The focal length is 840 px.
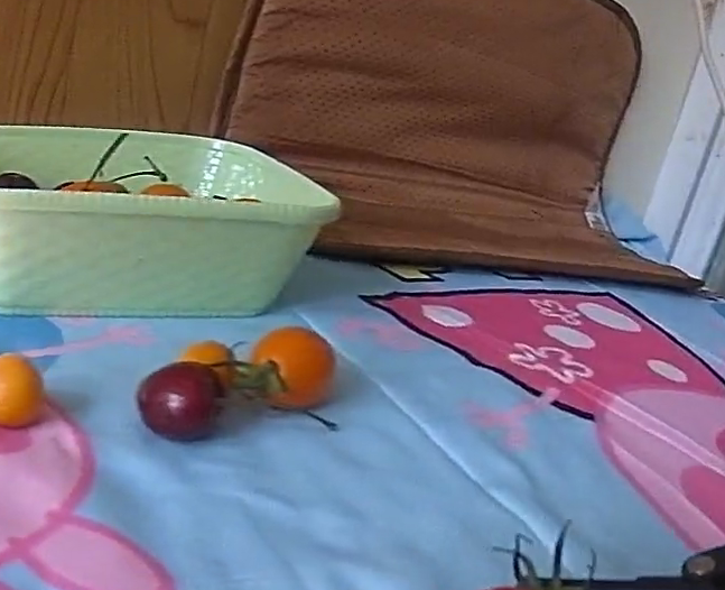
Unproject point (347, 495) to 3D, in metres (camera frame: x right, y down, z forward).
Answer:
(-0.004, 0.060, 0.247)

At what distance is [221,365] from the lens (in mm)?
275

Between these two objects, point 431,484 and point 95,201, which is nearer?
point 431,484

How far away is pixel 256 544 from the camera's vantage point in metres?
0.214

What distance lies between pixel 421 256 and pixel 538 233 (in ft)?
0.625

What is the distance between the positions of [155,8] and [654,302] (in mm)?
390

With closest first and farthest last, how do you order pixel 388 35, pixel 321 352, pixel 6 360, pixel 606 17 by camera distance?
pixel 6 360
pixel 321 352
pixel 388 35
pixel 606 17

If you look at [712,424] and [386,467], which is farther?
[712,424]

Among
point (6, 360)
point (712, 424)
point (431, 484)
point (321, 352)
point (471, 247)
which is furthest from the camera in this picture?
point (471, 247)

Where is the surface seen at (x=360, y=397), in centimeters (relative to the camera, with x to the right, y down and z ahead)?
(-0.1, 3.8, 31.0)

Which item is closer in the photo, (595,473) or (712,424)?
(595,473)

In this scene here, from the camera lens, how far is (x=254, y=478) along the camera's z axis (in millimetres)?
242

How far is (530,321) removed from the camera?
450 mm

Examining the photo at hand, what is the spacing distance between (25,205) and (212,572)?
157mm

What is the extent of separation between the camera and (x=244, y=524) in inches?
8.67

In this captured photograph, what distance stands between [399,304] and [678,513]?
0.598 feet

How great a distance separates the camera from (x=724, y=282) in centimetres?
78.5

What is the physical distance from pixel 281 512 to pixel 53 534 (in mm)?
66

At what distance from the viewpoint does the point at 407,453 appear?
0.912 ft

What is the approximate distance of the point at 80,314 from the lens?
32.6 cm

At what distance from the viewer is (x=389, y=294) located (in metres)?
0.432

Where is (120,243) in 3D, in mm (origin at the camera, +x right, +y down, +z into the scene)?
(-91, -22, 311)

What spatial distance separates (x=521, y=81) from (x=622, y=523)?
18.66 inches
